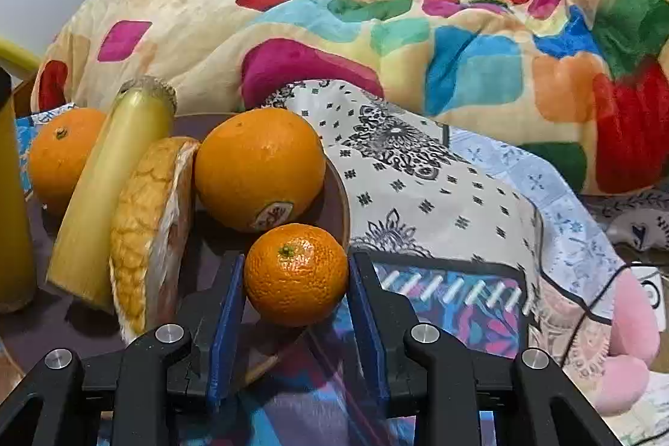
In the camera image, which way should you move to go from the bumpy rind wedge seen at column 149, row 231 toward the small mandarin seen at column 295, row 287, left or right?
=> right
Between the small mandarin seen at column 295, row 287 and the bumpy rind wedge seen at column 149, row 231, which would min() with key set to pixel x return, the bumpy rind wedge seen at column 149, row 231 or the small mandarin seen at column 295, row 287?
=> the bumpy rind wedge
